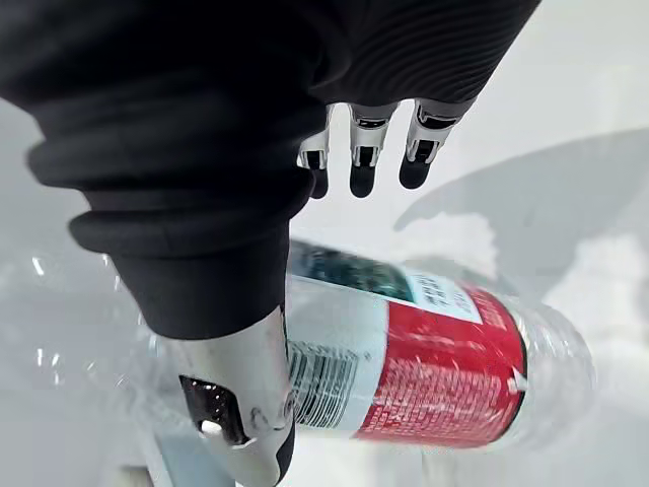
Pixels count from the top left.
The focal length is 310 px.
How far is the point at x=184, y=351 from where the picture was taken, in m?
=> ~0.067 meters.
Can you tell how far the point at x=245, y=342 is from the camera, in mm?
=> ~70 millimeters.
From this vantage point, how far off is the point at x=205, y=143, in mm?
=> ~46 millimeters.
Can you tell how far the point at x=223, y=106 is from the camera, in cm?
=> ~4.3 centimeters.
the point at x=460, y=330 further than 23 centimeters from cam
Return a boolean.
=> False
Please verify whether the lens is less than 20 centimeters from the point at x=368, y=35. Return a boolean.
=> True
